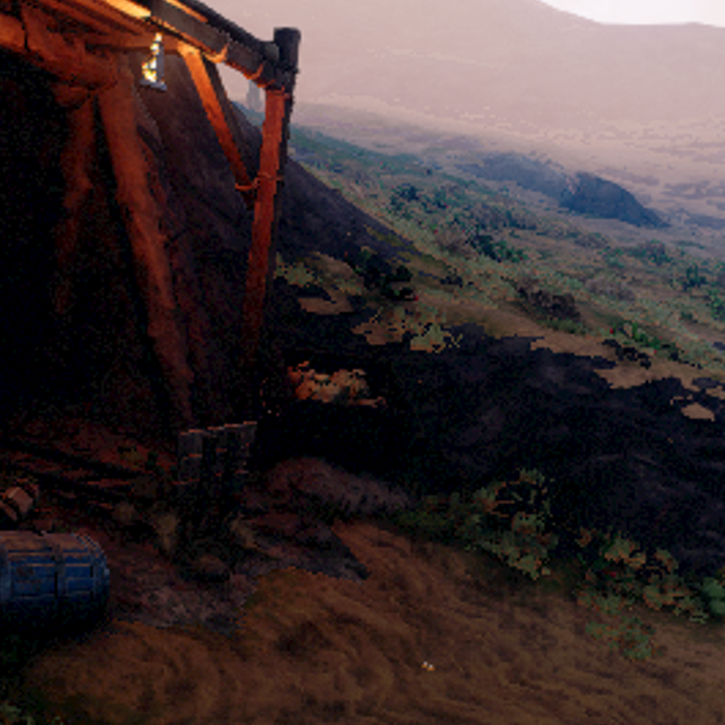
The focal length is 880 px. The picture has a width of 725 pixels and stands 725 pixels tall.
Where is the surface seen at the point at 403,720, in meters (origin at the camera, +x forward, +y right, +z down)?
(5.59, 0.27, 2.33)

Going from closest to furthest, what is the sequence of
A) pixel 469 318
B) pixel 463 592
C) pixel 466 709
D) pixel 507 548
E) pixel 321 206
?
pixel 466 709 < pixel 463 592 < pixel 507 548 < pixel 469 318 < pixel 321 206

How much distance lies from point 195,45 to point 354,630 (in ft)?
17.9

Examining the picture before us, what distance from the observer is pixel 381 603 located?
24.4ft

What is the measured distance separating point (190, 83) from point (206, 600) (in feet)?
30.7

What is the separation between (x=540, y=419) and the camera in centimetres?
1075

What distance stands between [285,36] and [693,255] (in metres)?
34.8

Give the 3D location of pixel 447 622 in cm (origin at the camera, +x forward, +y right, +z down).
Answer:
(737, 73, 222)

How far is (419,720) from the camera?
5603mm

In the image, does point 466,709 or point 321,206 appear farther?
point 321,206

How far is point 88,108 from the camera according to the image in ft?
35.1

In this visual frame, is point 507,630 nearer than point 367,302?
Yes

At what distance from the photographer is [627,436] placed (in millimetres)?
10672

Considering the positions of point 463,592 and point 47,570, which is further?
point 463,592

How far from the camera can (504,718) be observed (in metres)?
5.83

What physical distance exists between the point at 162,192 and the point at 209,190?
5.45 feet

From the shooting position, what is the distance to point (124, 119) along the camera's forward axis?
1047cm

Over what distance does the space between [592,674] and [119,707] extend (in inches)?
147

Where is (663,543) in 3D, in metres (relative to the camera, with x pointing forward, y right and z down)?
(9.86, 3.46, 2.08)

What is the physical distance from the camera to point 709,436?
10965mm

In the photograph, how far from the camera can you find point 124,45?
9.84m

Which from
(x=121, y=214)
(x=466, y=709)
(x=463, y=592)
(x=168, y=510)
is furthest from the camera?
(x=121, y=214)

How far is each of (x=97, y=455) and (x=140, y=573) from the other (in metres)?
2.83
